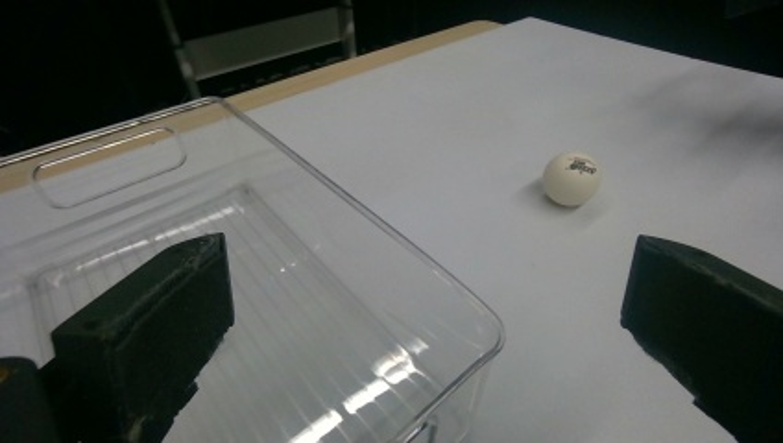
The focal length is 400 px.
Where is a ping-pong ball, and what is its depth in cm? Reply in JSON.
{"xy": [571, 172], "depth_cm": 28.1}
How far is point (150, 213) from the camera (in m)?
0.31
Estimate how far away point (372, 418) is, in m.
0.20
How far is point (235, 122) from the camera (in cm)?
27.6
